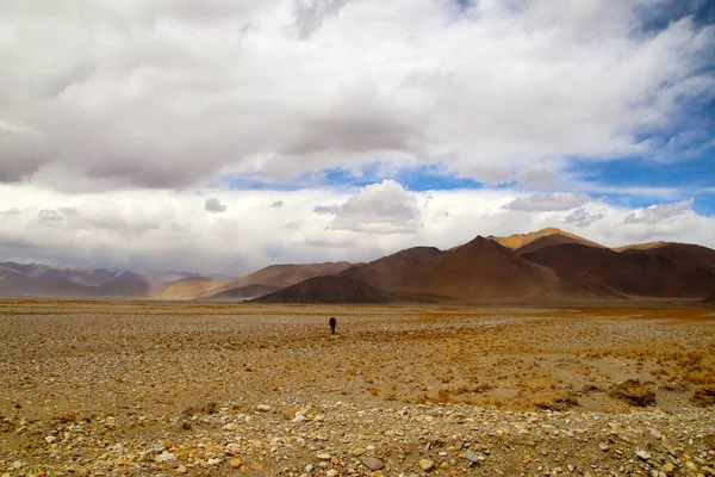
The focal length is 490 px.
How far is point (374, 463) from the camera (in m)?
8.30
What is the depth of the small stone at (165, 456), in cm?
865.6
